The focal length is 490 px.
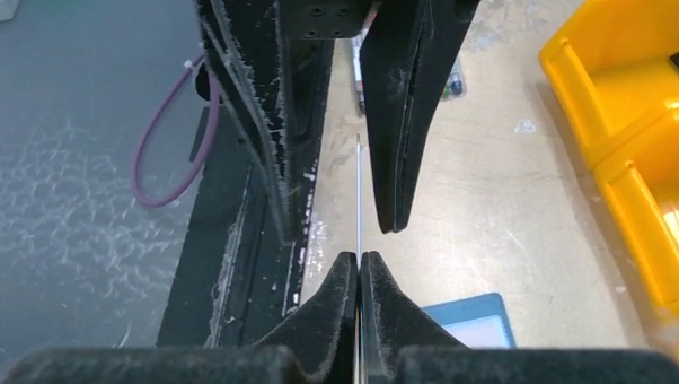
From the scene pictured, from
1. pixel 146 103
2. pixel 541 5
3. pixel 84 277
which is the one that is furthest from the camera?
pixel 146 103

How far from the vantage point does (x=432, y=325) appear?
0.284ft

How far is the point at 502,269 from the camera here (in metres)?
0.35

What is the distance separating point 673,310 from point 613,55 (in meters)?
0.22

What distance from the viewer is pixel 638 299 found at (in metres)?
0.31

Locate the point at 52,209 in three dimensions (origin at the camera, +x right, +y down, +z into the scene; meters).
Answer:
(-0.280, 0.017, 0.490)

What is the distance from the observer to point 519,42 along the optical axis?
452 millimetres

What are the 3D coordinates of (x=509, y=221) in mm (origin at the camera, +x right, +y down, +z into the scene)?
(129, 23, 365)

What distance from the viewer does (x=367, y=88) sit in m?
0.18

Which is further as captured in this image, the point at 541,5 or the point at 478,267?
the point at 541,5

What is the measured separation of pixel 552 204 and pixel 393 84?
0.26 m

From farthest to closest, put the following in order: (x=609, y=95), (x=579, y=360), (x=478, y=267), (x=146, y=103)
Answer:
(x=146, y=103) > (x=609, y=95) > (x=478, y=267) > (x=579, y=360)

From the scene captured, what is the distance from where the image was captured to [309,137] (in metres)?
0.45

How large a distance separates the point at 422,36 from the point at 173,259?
34.2cm

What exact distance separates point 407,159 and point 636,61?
352 mm

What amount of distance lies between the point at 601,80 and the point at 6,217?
0.57 meters

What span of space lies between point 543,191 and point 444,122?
0.10 metres

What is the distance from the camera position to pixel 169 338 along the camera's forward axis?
0.38 m

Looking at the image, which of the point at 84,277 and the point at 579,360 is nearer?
the point at 579,360

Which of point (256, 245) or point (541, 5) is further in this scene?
point (541, 5)

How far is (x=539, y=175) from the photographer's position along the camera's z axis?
37.8 centimetres

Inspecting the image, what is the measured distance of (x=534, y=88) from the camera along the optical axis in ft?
1.38

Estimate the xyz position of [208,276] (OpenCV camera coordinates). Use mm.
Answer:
(-106, 69, 402)
